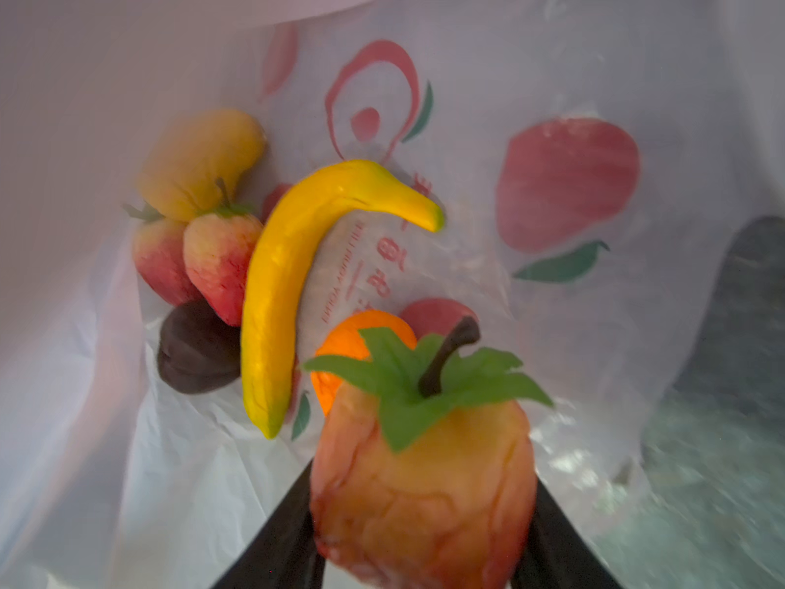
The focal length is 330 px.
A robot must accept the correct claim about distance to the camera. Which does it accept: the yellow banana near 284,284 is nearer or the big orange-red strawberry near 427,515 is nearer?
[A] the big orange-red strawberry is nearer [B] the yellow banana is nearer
A
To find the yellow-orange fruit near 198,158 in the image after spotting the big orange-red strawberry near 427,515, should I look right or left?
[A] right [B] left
B
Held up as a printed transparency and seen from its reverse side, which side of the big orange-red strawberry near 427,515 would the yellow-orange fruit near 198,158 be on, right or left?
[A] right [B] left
A
